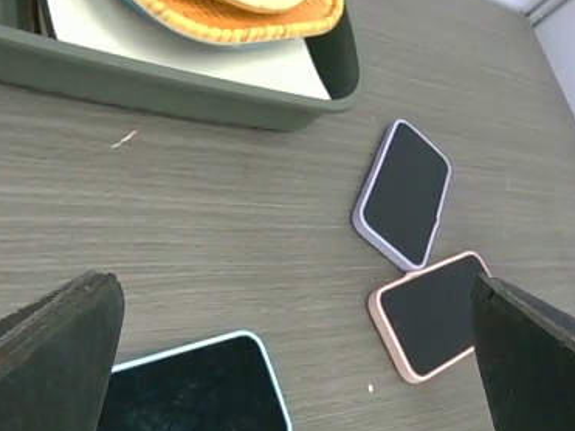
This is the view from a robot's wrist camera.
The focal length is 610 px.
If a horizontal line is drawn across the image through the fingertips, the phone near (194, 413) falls below it.
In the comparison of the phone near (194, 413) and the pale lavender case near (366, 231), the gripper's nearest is the phone.
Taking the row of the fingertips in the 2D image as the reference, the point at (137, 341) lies below it.
